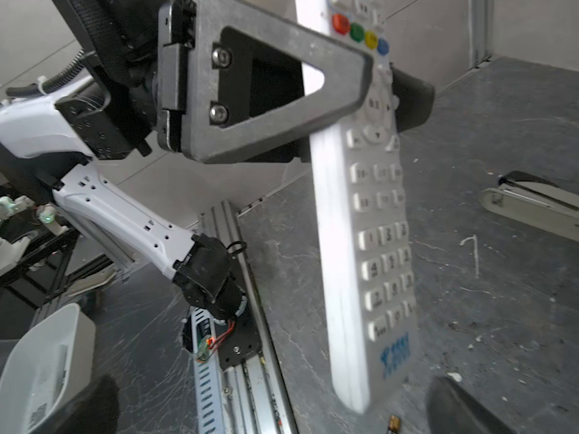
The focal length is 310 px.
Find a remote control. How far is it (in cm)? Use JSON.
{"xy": [358, 172], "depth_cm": 10.5}
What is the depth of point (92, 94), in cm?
25.9
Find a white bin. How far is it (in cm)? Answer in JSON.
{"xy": [48, 366], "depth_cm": 64.6}
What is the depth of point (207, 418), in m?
0.446
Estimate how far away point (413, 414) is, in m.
0.350
